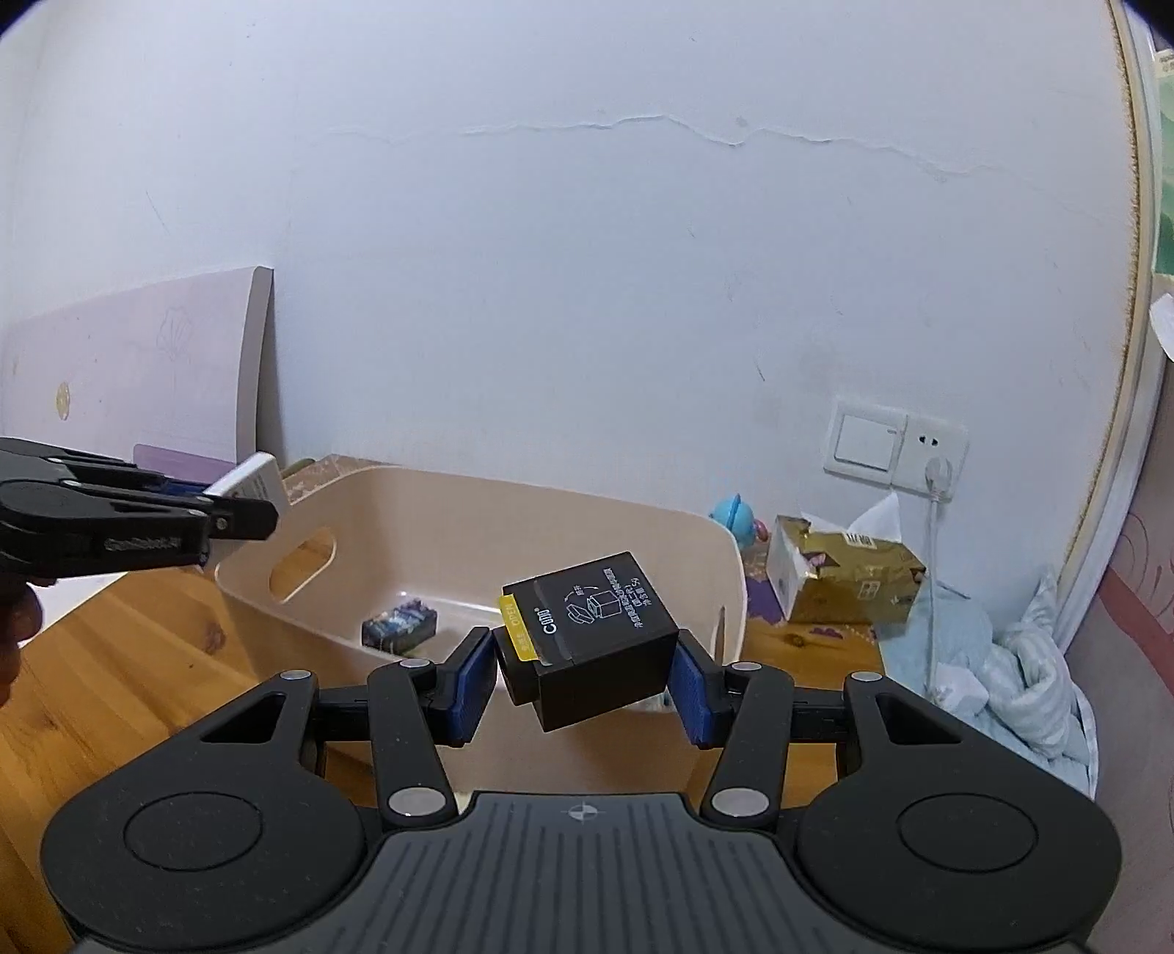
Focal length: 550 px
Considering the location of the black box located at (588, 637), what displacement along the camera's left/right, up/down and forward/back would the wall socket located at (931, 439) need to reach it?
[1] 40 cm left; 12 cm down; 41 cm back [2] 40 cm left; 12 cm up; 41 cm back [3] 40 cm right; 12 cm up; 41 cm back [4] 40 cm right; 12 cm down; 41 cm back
[1]
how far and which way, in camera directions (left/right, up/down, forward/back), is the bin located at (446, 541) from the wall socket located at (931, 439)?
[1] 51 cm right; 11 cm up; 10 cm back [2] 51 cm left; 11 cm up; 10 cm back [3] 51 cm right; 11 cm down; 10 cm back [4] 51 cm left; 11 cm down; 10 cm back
[4]
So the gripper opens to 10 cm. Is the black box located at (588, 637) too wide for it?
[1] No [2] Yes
[1]
